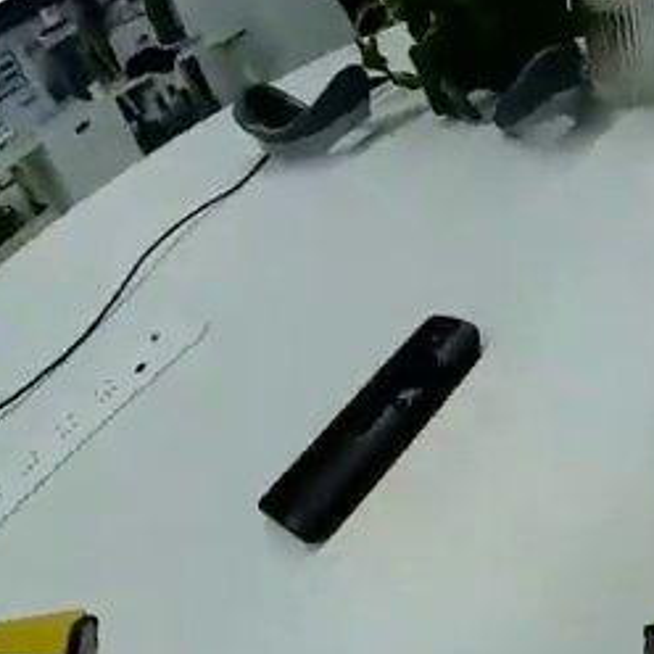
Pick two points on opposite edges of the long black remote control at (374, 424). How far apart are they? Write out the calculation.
Real size ≈ 4.1 cm
Edge pixels: (348, 400), (403, 450)
Size in the image = sqrt((403 - 348)^2 + (450 - 400)^2) = 74 px
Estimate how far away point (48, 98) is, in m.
2.38
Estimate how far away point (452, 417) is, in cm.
28.8
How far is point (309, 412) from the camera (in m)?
0.32
